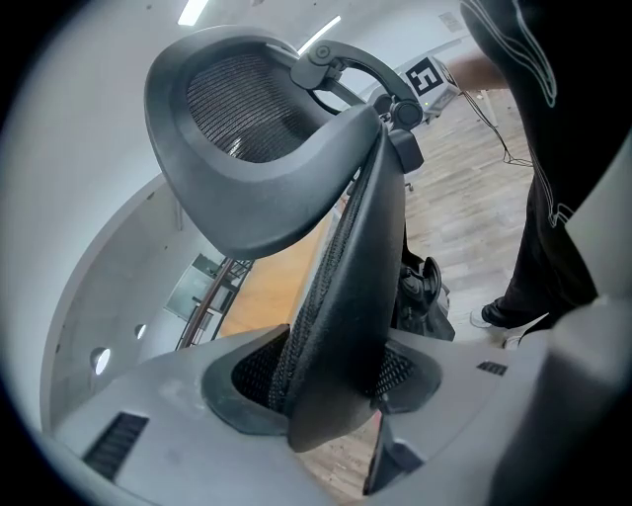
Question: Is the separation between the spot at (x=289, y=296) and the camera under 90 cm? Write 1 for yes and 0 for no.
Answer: 1

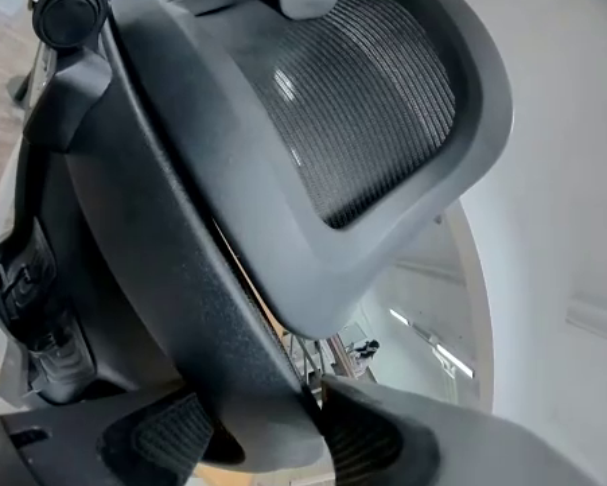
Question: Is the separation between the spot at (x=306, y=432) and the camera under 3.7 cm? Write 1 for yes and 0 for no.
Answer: 0

